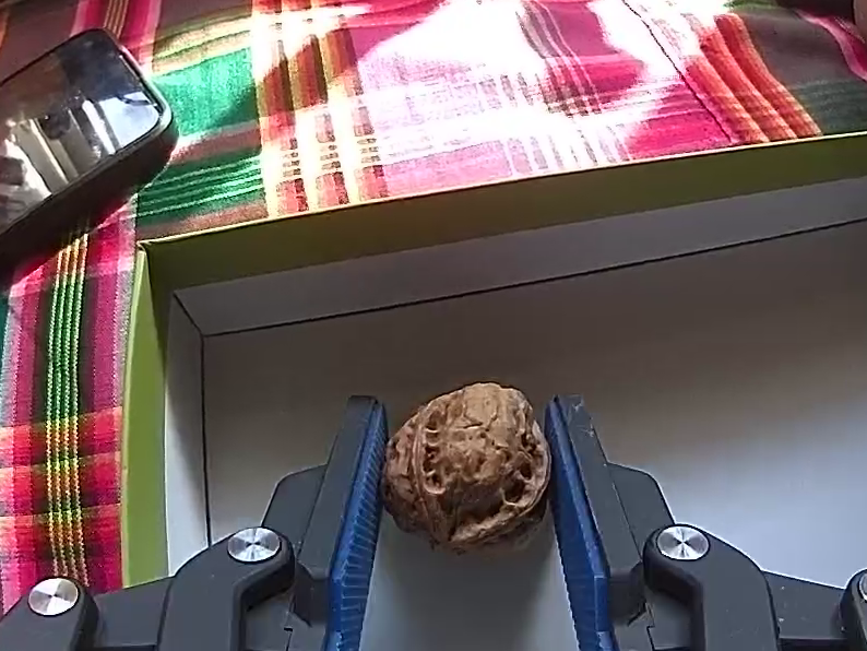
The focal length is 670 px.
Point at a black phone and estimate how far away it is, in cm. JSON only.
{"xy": [4, 179], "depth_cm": 15.7}
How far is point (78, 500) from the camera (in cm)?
11.9
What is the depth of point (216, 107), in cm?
18.4
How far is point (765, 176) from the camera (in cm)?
13.3
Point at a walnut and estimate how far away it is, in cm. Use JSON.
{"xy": [465, 470], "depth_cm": 9.6}
